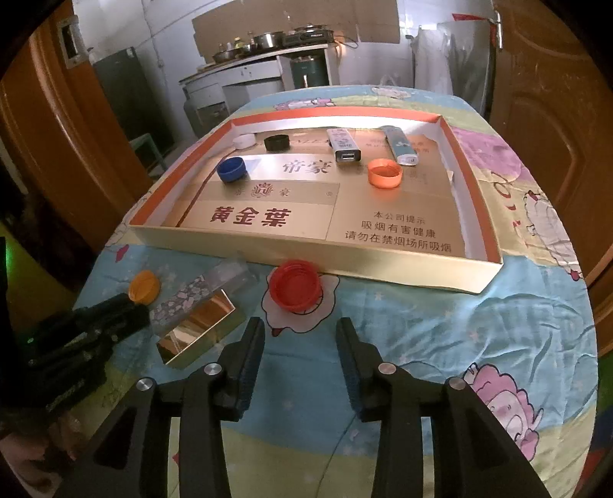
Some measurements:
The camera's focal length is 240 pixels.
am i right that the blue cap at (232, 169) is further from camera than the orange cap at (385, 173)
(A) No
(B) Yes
B
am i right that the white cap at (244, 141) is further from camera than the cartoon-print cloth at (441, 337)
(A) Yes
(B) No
A
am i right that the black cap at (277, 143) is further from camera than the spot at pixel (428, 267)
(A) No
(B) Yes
B
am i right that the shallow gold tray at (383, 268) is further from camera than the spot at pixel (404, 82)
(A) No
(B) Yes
A
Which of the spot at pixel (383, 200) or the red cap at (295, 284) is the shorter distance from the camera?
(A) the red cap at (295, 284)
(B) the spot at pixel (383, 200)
A
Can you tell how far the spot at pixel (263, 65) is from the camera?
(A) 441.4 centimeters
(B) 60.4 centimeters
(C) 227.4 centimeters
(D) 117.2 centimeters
D
